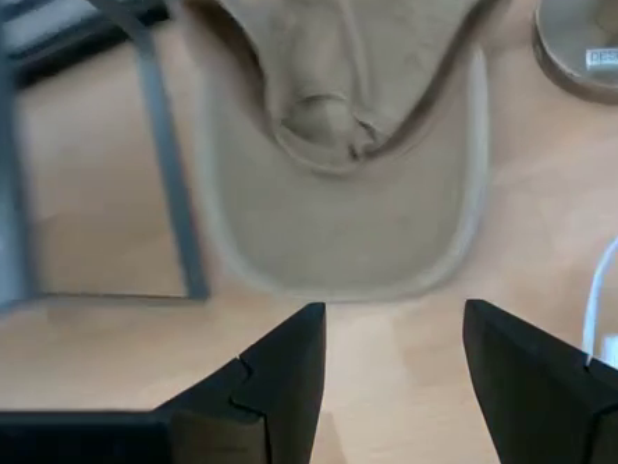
[INFO] further back: the tan cap at (347, 141) or point (446, 85): The tan cap at (347, 141).
[INFO] distance from camera to point (357, 166): 28.1 cm.
[INFO] direct distance point (446, 85)–the tan cap at (347, 141): 7.0 cm.
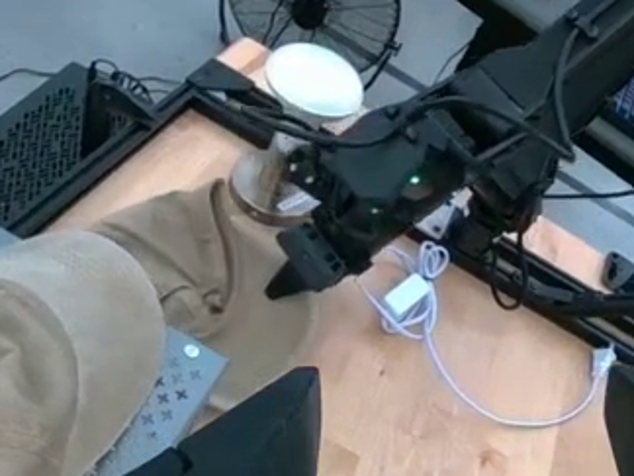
[INFO] further back: point (349, 2) or the small metal stand at (173, 398): Point (349, 2).
[INFO] distance from camera to point (53, 79): 113.7 cm.
[INFO] direct distance the small metal stand at (173, 398)–point (349, 2): 187.8 cm.
